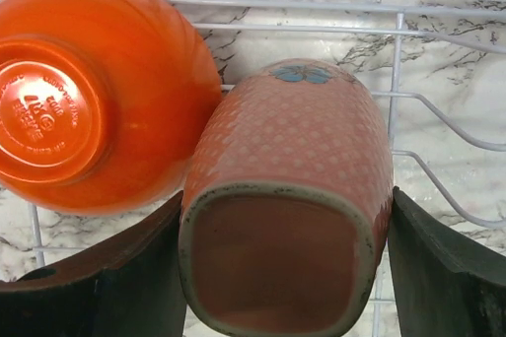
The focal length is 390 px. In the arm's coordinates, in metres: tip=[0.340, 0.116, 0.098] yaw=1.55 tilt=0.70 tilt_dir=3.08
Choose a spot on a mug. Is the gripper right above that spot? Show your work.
Mug: at (290, 198)
Where the gripper would land: (295, 201)
Gap right in the image ≈ -0.001 m
Gap up in the image ≈ 0.016 m
Image right, in the arm's axes = (cos(yaw), sin(yaw)) = (cos(1.55), sin(1.55)) = (0.021, 1.000)
Image up, in the arm's axes = (-sin(yaw), cos(yaw)) = (-1.000, 0.021)
Move = gap right × image right + gap up × image up = -0.001 × (0.021, 1.000) + 0.016 × (-1.000, 0.021) = (-0.016, -0.001) m
New position = tip + move = (0.340, 0.116) + (-0.016, -0.001) = (0.324, 0.115) m
Distance to move = √((-0.016)² + (-0.001)²) = 0.016 m
Lined up (within 0.02 m)? 0.016 < 0.02, so yes
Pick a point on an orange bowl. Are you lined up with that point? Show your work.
Orange bowl: at (87, 93)
Where the gripper would land: (295, 201)
Gap right in the image ≈ -0.071 m
Gap up in the image ≈ 0.043 m
Image right, in the arm's axes = (cos(yaw), sin(yaw)) = (cos(1.55), sin(1.55)) = (0.021, 1.000)
Image up, in the arm's axes = (-sin(yaw), cos(yaw)) = (-1.000, 0.021)
Move = gap right × image right + gap up × image up = -0.071 × (0.021, 1.000) + 0.043 × (-1.000, 0.021) = (-0.044, -0.070) m
New position = tip + move = (0.340, 0.116) + (-0.044, -0.070) = (0.296, 0.046) m
Distance to move = √((-0.044)² + (-0.070)²) = 0.083 m
Lined up (within 0.02 m)? 0.083 ≥ 0.02, so no
